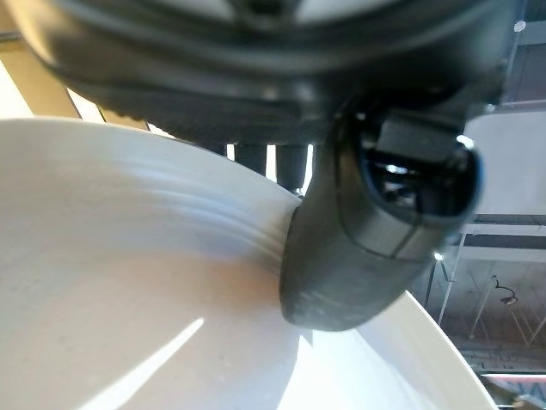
the point at 297,125/the point at 420,17 farther from lens:
the point at 297,125
the point at 399,385 z-depth:
88 mm
camera range to the point at 154,242:
101 mm
the point at 144,193 depth value:
97 mm
est. distance the point at 215,228 to the point at 144,193:
28 mm
est. distance the point at 420,17 to the point at 154,242:
101 mm
